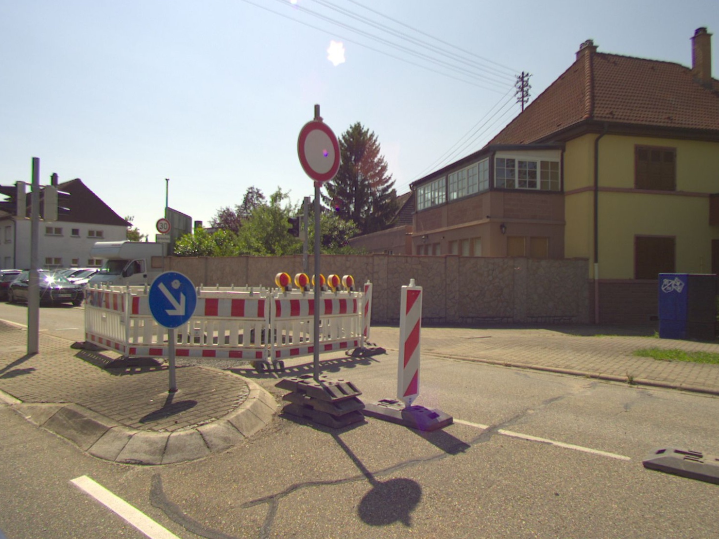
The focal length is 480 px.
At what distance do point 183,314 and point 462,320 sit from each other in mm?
11508

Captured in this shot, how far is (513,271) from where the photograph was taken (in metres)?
15.9

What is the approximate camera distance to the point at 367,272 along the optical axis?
577 inches

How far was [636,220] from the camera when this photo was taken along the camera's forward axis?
56.3ft

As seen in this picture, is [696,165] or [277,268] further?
[696,165]

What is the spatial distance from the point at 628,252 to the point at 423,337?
9.85m

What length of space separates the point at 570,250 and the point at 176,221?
16173 mm

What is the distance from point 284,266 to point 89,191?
1668 inches

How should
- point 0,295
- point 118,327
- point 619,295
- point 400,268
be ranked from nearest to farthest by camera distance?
1. point 118,327
2. point 400,268
3. point 619,295
4. point 0,295

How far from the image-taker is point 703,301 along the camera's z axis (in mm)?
11788

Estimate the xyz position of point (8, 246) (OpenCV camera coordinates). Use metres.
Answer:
(-33.05, -2.05, 44.62)

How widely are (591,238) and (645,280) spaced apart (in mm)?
2583

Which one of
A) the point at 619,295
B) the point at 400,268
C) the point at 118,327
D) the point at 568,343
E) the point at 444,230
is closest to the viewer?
the point at 118,327

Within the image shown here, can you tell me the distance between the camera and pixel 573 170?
1741cm

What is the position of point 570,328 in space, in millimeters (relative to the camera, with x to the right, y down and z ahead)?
(6303, 1730, 14730)

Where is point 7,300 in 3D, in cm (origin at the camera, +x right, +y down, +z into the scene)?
(-1606, 139, 2163)

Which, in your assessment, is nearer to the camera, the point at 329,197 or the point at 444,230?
the point at 444,230

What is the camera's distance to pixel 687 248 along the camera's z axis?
1774 centimetres

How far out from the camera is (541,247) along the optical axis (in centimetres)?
1780

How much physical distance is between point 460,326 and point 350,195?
32776mm

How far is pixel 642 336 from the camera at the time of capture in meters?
12.9

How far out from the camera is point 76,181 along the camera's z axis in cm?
4717

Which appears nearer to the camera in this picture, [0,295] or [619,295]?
[619,295]
